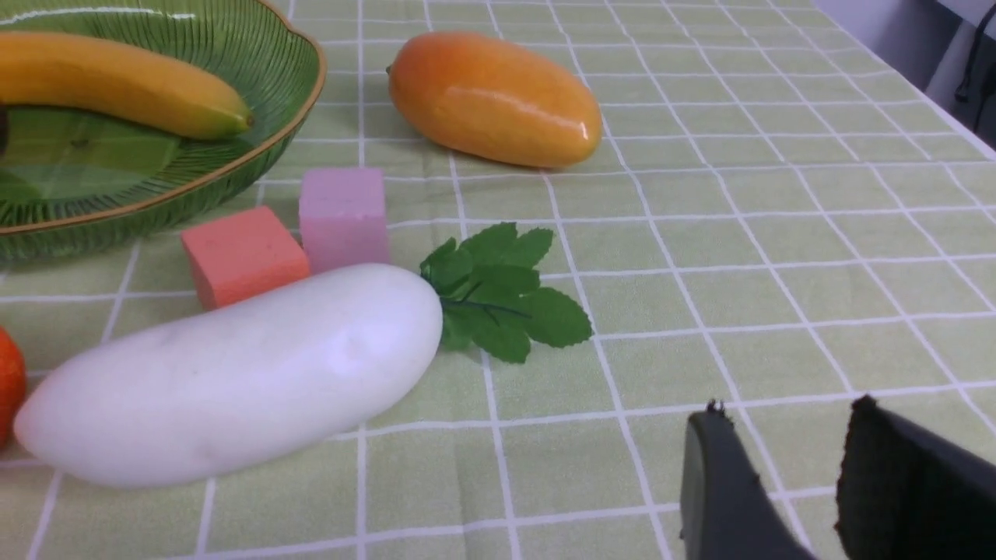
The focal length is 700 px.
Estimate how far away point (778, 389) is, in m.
0.28
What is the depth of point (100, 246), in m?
0.29
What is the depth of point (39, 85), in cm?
36.9
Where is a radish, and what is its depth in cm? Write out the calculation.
Pixel: (234, 374)
Edges: (209, 312), (257, 462)
Size in the image = √((257 - 209)² + (462 - 312)²) = 157 px
Physical size ≈ 4.8 cm
Depth = focal length × physical size / size in the image = 700 × 4.8 / 157 = 21.4 cm
